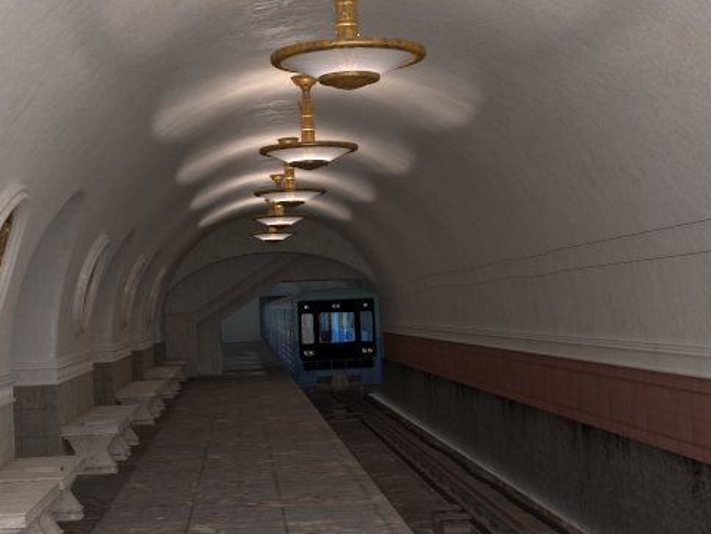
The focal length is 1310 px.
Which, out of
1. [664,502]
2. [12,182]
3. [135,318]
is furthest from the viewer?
[135,318]

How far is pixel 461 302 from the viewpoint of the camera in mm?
21235

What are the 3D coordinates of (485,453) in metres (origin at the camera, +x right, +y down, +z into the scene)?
(2.03, 2.91, 20.52)

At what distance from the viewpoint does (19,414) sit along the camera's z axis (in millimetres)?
13616

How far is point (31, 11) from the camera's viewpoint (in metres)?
6.90

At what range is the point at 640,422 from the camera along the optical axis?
12129 mm

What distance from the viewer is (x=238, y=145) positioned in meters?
17.8

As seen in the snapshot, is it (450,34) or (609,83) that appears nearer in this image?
(609,83)

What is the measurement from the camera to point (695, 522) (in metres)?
11.1

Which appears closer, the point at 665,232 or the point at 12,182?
the point at 12,182

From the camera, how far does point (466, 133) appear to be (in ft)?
46.4

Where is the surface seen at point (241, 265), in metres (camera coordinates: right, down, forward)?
(-2.90, -0.04, 33.25)

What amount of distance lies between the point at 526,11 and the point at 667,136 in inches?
54.2

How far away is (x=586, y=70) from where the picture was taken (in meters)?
9.85

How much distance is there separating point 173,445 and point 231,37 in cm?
714

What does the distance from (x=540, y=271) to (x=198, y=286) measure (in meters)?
18.8

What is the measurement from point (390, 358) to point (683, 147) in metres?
22.9

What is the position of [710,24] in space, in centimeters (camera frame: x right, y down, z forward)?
(206, -141, 771)

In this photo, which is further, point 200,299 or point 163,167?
point 200,299

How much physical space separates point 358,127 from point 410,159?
112cm

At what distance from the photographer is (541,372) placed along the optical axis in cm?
1604

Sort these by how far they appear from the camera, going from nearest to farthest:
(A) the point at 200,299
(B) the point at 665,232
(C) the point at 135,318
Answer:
(B) the point at 665,232
(C) the point at 135,318
(A) the point at 200,299

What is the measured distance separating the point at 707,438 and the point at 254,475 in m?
4.71
